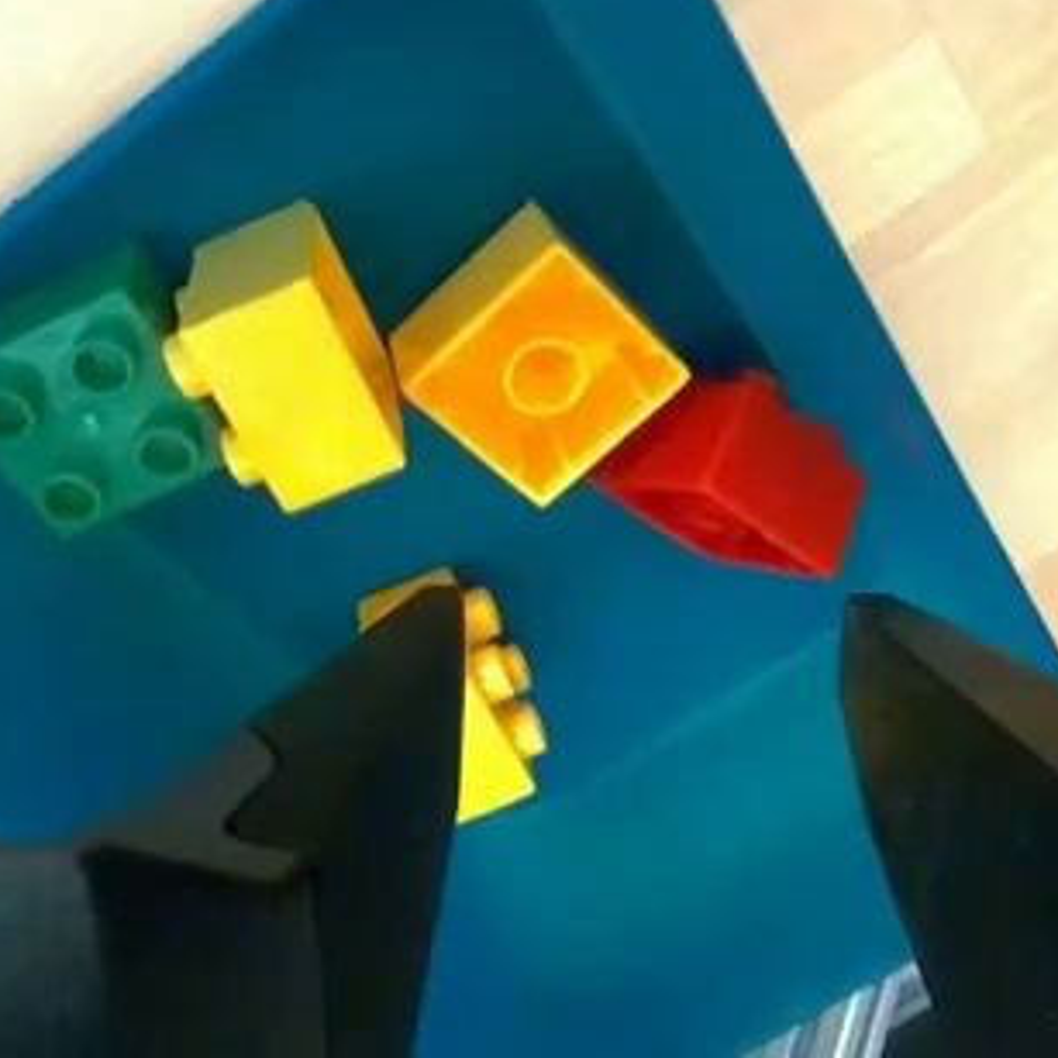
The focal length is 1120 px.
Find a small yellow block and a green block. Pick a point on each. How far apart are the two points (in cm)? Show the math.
Small yellow block: at (273, 349), depth ≈ 14.7 cm
Green block: at (74, 408), depth ≈ 15.8 cm
Gap across the image ≈ 3.2 cm
Depth gap = 15.8 - 14.7 = 1.1 cm
Straight-line distance = sqrt(gap across the image^2 + depth gap^2) = sqrt(3.2^2 + 1.1^2) = 3.4 cm
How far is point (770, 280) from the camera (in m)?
0.18
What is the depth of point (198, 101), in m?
0.16
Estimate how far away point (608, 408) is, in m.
0.17
